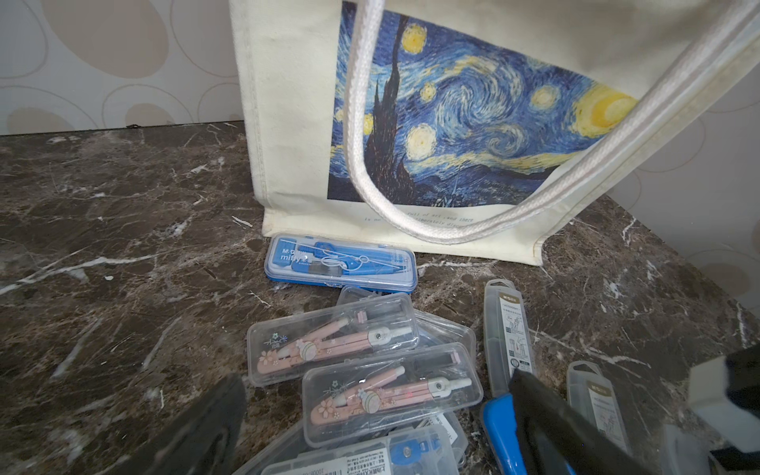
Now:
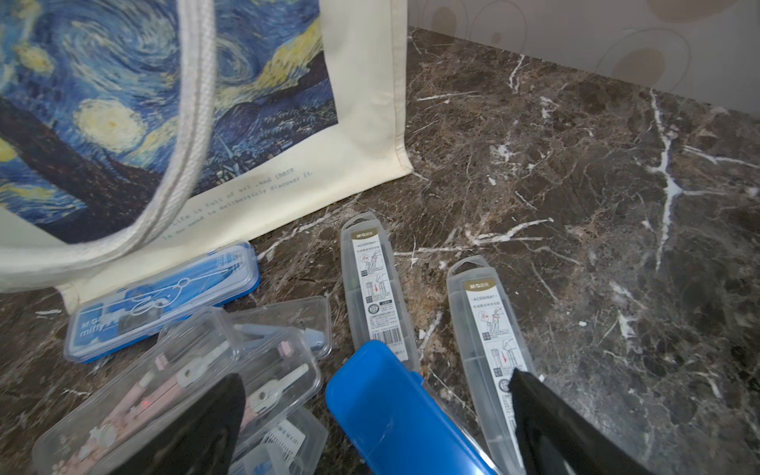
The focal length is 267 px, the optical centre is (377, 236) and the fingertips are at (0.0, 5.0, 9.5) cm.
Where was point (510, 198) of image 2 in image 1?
[617, 330]
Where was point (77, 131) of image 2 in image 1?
[405, 137]
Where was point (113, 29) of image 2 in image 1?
[474, 98]
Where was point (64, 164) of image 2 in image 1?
[381, 151]
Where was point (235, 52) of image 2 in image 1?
[518, 141]
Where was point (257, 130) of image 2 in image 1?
[476, 185]
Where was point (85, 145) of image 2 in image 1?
[400, 146]
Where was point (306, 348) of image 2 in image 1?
[470, 366]
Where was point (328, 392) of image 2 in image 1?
[489, 412]
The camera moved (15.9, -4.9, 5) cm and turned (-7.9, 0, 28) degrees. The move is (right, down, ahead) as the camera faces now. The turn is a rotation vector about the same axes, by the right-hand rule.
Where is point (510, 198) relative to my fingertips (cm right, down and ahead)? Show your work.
Same point in image 1: (617, 330)
Lens distortion: small
With the camera's turn undone = (617, 330) rotated by (7.9, 0, -28) degrees = (622, 171)
Shift in x = 622 − 510 = 112 px
Pixels from centre = 622 − 377 = 245 px
Depth = (focal length × move right − pixels from centre × move ahead) / shift = (267 × 15.9 − 245 × 5) / 112 = (4245.3 − 1225) / 112 = 3020.3 / 112 = 27.0 cm
Right of the camera ≈ 13.5 cm
Down from the camera ≈ -3.7 cm
From the fingertips = (right, down, depth) − fingertips = (13.5, -3.7, 27.0) − (0.0, 5.0, 9.5) = (13.5, -8.7, 17.5) cm
Between the fingers? no
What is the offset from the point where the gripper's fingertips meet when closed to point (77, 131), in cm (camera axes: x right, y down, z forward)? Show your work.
Same point in image 1: (405, 137)
Lens distortion: small
With the camera's turn undone = (405, 137) rotated by (7.9, 0, -28) degrees = (345, 92)
Shift in x = 345 − 77 = 268 px
Pixels from centre = 345 − 377 = -32 px
Depth = (focal length × move right − pixels from centre × move ahead) / shift = (267 × 15.9 − (-32) × 5) / 268 = (4245.3 − (-160)) / 268 = 4405.3 / 268 = 16.4 cm
Right of the camera ≈ -18.5 cm
Down from the camera ≈ -6.2 cm
From the fingertips = (right, down, depth) − fingertips = (-18.5, -6.2, 16.4) − (0.0, 5.0, 9.5) = (-18.5, -11.2, 6.9) cm
Between the fingers? no
